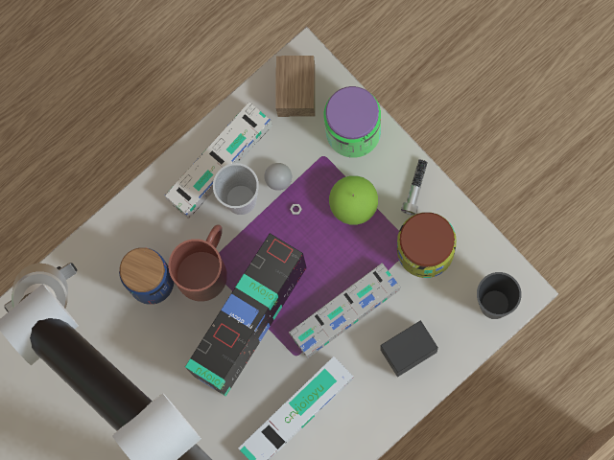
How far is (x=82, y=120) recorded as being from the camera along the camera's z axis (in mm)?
4061

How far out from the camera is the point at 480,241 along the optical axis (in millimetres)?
3076

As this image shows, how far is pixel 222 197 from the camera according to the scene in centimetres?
304.5

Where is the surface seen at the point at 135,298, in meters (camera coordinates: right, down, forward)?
(-0.262, 0.105, 3.054)

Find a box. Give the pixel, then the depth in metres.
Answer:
(344,310), 3.025 metres

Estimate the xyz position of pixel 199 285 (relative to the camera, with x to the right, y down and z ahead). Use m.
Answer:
(-0.166, 0.085, 3.075)

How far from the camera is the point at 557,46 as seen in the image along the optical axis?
405.1 centimetres

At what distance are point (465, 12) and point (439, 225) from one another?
1185mm

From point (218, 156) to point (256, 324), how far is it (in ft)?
0.98

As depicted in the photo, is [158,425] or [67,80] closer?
[158,425]

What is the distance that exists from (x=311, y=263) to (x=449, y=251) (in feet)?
0.77

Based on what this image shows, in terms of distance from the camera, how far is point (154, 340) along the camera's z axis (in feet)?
10.06

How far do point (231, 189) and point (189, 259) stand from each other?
0.13 meters

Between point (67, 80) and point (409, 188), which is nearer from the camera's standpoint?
point (409, 188)

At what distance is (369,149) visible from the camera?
3.08m

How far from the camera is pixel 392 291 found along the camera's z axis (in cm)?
302.8

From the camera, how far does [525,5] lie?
4.07m

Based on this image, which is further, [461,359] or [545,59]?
[545,59]
